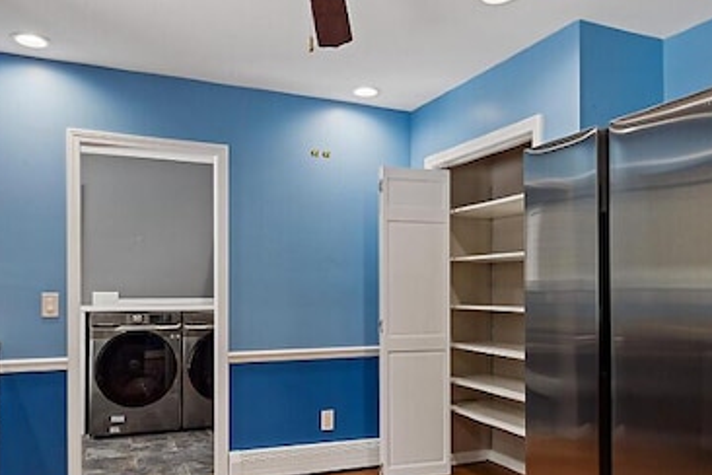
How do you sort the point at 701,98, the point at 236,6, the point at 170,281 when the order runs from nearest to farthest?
the point at 701,98
the point at 236,6
the point at 170,281

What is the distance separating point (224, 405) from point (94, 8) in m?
2.23

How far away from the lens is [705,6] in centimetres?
288

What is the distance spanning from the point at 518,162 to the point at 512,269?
701 millimetres

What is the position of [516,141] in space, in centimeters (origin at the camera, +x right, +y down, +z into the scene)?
(85, -50, 340)

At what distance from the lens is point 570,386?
7.73 feet

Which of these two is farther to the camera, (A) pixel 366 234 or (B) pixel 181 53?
(A) pixel 366 234

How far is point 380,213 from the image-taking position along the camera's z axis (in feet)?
12.8

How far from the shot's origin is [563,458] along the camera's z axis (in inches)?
94.0

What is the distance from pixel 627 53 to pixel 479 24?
74 centimetres

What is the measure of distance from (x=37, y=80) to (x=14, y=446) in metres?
1.97

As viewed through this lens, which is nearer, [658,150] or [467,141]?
[658,150]

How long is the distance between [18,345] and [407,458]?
2.32m

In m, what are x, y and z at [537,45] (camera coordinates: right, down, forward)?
(0.91, -0.95, 3.26)

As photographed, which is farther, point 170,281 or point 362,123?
point 170,281

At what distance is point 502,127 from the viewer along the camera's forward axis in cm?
349

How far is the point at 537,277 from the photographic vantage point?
2591mm

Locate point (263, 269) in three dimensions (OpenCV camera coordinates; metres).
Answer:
(-0.58, 0.21, 3.91)

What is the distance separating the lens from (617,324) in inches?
85.9

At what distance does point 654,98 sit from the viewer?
3.20 m

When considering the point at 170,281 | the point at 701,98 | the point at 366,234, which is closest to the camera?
the point at 701,98

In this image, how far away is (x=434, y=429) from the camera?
386 centimetres

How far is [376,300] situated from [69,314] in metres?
1.89
